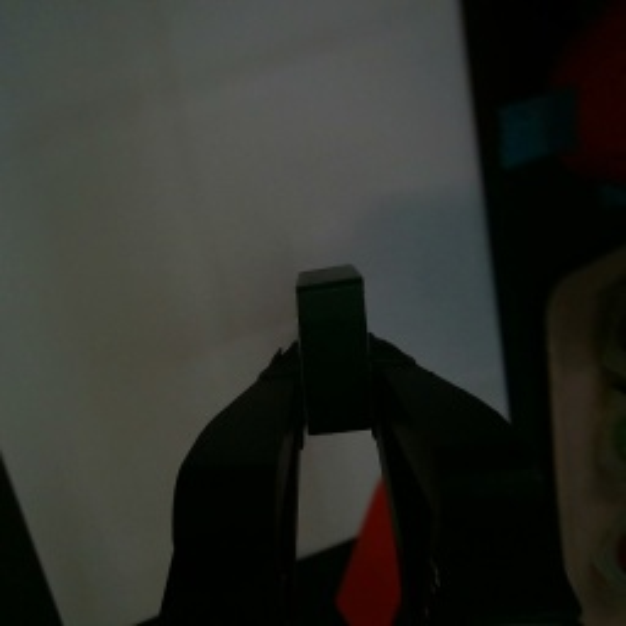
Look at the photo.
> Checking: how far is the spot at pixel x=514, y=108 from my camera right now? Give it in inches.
7.8
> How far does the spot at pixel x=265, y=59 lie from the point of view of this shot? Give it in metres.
0.181
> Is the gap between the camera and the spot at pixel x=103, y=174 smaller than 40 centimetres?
Yes.
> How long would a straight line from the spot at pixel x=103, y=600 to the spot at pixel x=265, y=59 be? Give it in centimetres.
23.4
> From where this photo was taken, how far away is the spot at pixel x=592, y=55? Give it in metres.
0.171
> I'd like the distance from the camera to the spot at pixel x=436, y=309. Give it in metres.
0.210
